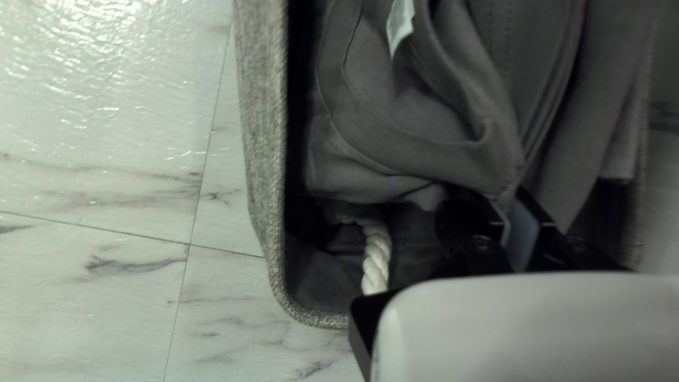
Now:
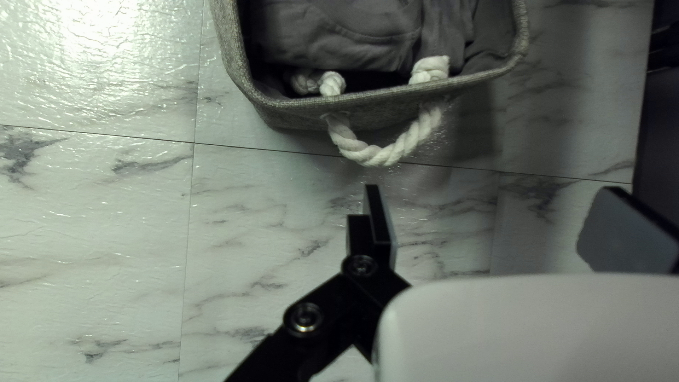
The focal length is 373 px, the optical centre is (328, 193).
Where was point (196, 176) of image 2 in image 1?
[188, 282]
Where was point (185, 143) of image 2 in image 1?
[178, 243]
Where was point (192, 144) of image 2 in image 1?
[187, 246]
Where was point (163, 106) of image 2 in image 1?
[157, 199]
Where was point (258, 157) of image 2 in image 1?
[264, 267]
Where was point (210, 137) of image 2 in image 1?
[210, 240]
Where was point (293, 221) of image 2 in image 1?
[294, 340]
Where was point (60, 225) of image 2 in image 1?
[16, 325]
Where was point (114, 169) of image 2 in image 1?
[87, 266]
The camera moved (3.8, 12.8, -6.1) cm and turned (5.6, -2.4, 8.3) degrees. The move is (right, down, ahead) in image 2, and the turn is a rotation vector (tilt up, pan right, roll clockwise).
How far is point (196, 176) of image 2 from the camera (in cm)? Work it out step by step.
In image 1: (188, 282)
Lens distortion: small
Without the rotation = (188, 282) rotated by (-5.6, 2.4, -8.3) degrees = (219, 339)
Parallax in y = 339 - 176 = 163 px
Pixels from centre = 339 - 193 = 146 px
Depth = (focal length × move down - pixels from centre × move ahead) / parallax = (373 × 12.8 - 146 × (-6.1)) / 163 = (4774.4 - (-890.6)) / 163 = 5665 / 163 = 34.8 cm
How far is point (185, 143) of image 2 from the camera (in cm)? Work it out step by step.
In image 1: (178, 243)
Lens distortion: small
Without the rotation = (178, 243) rotated by (-5.6, 2.4, -8.3) degrees = (204, 300)
Parallax in y = 300 - 143 = 157 px
Pixels from centre = 300 - 193 = 107 px
Depth = (focal length × move down - pixels from centre × move ahead) / parallax = (373 × 12.8 - 107 × (-6.1)) / 157 = (4774.4 - (-652.7)) / 157 = 5427.1 / 157 = 34.6 cm
